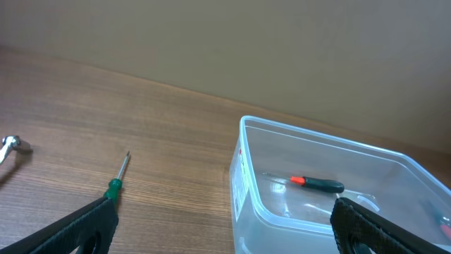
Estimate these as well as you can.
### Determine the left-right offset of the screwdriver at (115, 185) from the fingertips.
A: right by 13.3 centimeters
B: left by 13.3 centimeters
B

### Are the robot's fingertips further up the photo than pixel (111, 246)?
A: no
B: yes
B

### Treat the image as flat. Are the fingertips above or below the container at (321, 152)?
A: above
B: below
B

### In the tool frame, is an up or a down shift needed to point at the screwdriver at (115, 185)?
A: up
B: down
B

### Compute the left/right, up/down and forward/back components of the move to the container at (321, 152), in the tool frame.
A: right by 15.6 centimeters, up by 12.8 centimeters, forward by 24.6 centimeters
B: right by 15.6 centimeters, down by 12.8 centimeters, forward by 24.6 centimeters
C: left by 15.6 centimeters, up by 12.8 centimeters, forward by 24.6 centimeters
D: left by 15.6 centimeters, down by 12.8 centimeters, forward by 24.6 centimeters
B

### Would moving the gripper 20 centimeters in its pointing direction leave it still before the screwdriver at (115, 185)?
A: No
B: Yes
A

